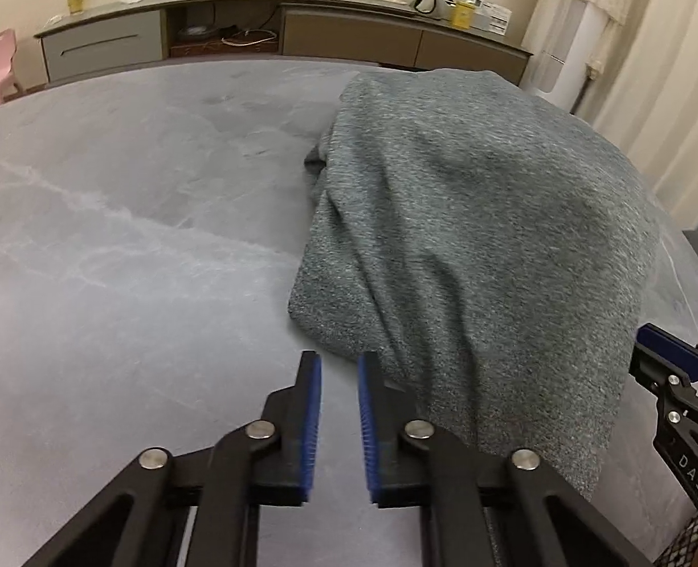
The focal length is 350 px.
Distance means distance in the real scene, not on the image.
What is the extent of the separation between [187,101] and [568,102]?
1.824 metres

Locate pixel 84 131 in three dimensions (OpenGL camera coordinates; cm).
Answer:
(-36.9, 21.1, -35.7)

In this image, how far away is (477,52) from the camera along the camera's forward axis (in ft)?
4.191

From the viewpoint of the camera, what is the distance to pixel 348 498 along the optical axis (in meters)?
0.183

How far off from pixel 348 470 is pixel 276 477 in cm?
14.2

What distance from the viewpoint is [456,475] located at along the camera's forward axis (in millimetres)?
67

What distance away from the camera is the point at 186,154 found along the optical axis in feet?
1.124

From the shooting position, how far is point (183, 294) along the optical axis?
24.5 centimetres

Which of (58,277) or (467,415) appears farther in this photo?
(58,277)

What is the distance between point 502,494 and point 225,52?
163.6 centimetres

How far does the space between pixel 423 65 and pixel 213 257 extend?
1.495 m

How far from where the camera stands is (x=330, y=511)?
17.8 centimetres

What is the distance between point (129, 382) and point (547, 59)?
6.415 ft

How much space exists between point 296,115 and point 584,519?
468 mm

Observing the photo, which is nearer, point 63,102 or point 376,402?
point 376,402

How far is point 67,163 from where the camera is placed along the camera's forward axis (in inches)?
12.43

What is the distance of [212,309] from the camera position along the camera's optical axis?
0.243 m

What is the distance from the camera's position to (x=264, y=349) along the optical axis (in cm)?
23.2

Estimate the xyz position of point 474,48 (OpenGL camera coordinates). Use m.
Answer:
(0.577, 1.051, -1.262)

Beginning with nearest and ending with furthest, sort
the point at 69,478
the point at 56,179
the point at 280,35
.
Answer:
the point at 69,478 < the point at 56,179 < the point at 280,35

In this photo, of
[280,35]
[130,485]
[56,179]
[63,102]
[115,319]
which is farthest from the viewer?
[280,35]

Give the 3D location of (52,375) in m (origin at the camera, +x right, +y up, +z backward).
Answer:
(-0.218, -0.070, -0.185)

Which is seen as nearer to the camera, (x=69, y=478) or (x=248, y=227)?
(x=69, y=478)
